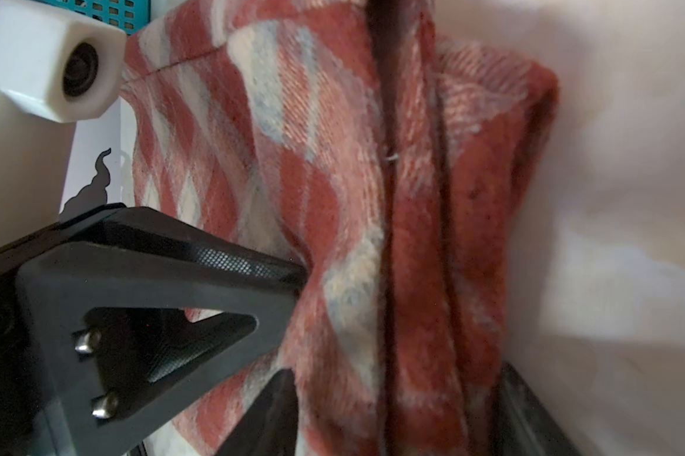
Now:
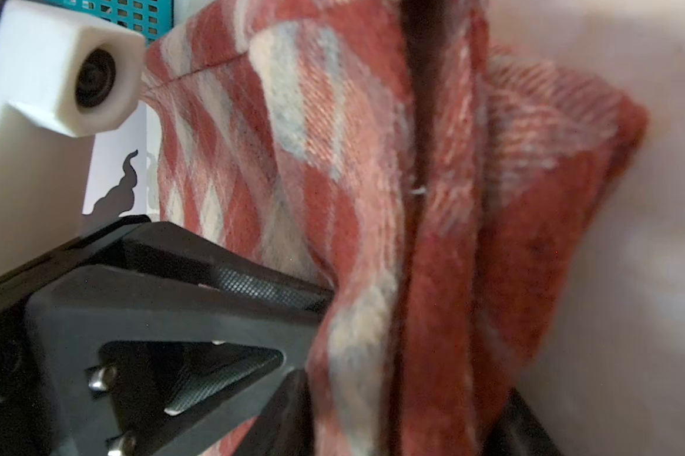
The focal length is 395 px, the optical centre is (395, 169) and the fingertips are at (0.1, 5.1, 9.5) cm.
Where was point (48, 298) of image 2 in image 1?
[37, 268]
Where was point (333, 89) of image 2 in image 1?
[308, 79]
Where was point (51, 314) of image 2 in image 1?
[40, 283]
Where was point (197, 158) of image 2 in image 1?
[174, 151]
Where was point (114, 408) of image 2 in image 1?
[98, 370]
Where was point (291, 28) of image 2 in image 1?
[272, 26]
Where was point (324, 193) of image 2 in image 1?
[299, 173]
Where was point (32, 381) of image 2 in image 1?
[22, 343]
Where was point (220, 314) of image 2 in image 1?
[198, 283]
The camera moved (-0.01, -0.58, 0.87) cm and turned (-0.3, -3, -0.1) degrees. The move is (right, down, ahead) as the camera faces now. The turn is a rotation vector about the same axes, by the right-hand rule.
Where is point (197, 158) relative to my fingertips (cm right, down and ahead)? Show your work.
Match in image 1: (174, 151)
Lens distortion: small, but non-square pixels can throw off triangulation
Estimated depth: about 23.0 cm
Right of the camera = (x - centre x) * depth / focal length = (197 - 395) * 23.0 / 395 = -11.5 cm
Down from the camera = (y - centre y) * depth / focal length = (158 - 169) * 23.0 / 395 = -0.6 cm
Offset = (right, down, depth) - fingertips = (-11.5, -0.6, 23.0) - (0.1, 5.1, 9.5) = (-11.6, -5.7, 13.5) cm
If I closed now, would that point be between the fingertips? no
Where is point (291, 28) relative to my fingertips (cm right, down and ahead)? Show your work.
Match in image 1: (272, 26)
Lens distortion: small, but non-square pixels can throw off triangulation
Estimated depth: about 9.2 cm
Right of the camera: about -2.4 cm
Down from the camera: about -3.1 cm
Offset = (right, down, depth) - fingertips = (-2.4, -3.1, 9.2) - (0.1, 5.1, 9.5) = (-2.5, -8.2, -0.3) cm
If I closed now, would that point be between the fingertips? no
